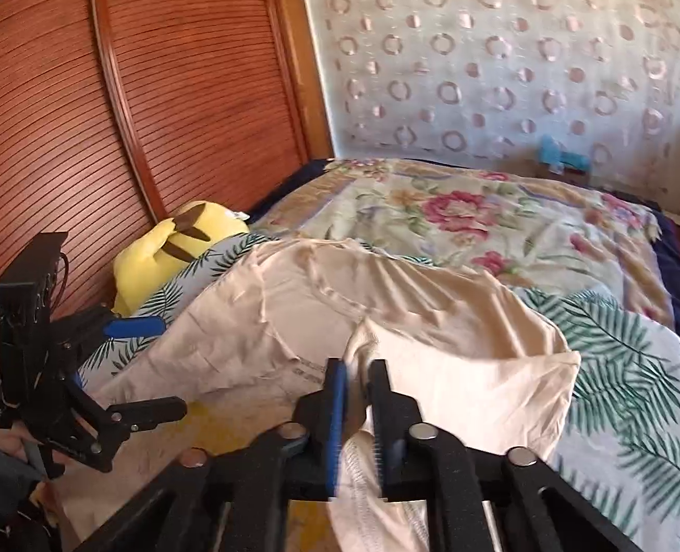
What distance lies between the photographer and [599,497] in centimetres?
14.9

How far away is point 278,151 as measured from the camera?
117.8 centimetres

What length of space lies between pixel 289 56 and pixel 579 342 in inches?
51.59

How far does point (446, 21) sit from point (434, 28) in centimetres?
8.8

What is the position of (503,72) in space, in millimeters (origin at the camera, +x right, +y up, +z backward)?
(887, 1153, -1381)

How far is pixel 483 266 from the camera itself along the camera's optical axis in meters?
0.766

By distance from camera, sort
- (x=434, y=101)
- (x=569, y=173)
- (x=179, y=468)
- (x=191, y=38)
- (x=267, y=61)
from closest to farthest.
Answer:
(x=179, y=468)
(x=191, y=38)
(x=267, y=61)
(x=569, y=173)
(x=434, y=101)

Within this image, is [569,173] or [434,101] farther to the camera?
[434,101]

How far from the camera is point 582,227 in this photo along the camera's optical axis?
831mm

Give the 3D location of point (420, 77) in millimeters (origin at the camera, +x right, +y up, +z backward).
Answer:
(460, 1198, -1645)

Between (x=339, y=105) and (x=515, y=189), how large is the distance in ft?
4.781

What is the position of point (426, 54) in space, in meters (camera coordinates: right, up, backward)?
(0.485, 1.302, -1.533)

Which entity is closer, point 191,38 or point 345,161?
point 191,38

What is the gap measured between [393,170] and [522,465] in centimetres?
135.5

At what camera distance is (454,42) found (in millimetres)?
1405

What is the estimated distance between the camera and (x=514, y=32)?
1.190 metres

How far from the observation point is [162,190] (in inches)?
32.15

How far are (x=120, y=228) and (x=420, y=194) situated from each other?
0.996 meters

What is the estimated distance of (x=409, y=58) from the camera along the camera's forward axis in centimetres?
159.5

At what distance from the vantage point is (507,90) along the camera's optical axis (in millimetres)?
1439

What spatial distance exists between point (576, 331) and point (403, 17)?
195.9cm

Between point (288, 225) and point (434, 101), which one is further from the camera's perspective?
point (434, 101)

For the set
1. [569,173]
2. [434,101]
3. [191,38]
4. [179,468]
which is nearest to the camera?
[179,468]
